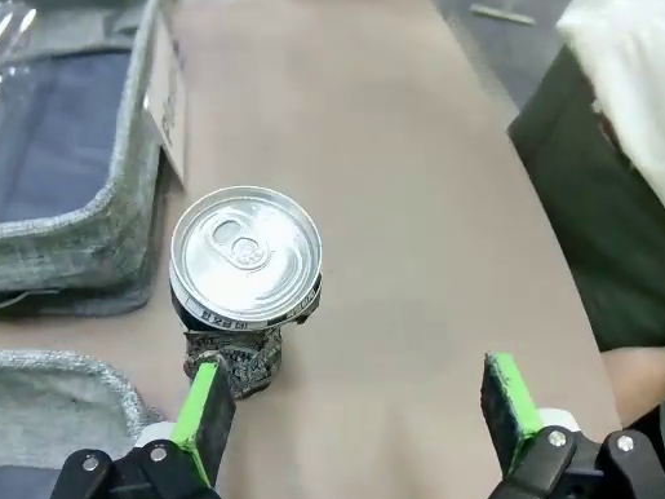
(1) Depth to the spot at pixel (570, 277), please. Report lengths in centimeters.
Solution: 35.3 centimeters
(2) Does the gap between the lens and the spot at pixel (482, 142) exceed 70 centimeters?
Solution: no
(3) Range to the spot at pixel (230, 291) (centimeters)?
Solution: 15.5 centimeters
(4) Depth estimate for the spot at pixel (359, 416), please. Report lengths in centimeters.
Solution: 26.4 centimeters
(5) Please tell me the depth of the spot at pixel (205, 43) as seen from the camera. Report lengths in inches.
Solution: 16.7 inches
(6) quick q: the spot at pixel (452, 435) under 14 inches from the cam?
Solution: yes
